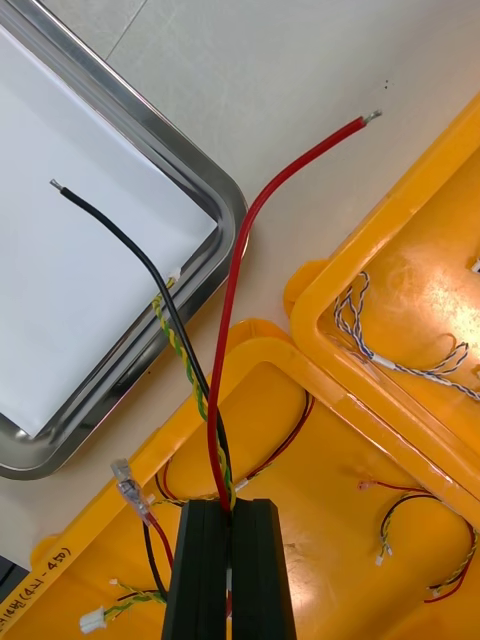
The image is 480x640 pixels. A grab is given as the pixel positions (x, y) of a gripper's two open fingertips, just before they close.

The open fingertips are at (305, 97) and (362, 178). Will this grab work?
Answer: Yes

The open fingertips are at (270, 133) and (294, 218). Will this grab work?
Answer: Yes

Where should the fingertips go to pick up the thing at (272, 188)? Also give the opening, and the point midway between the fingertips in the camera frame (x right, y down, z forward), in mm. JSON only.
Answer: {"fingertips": [[293, 128], [325, 183]], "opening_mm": 26, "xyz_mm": [33, -69, 166]}

